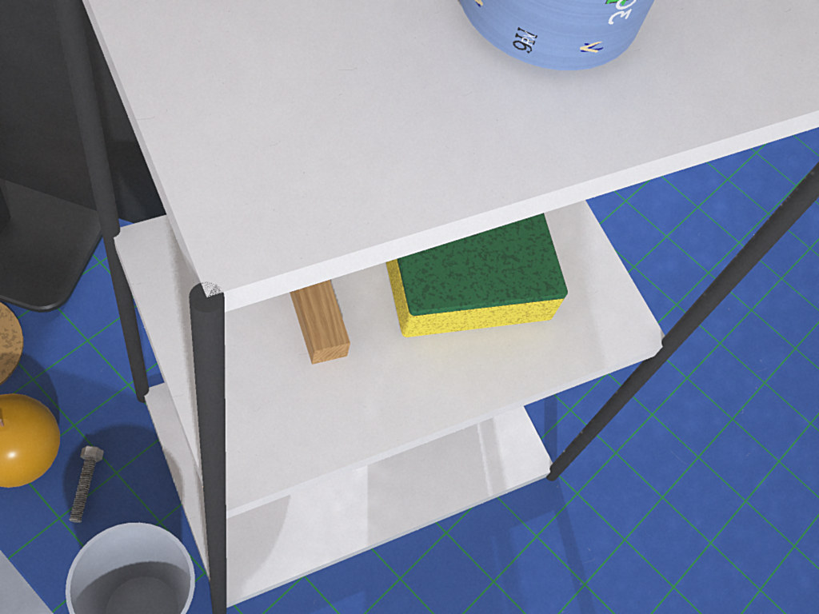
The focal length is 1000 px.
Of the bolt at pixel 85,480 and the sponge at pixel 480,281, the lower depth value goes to the sponge.
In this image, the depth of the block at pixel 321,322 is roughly 61.4 cm.
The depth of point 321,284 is 62.6 cm.
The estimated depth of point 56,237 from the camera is 93.6 cm.
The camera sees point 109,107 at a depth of 74.6 cm.
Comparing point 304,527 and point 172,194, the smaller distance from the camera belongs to point 172,194.
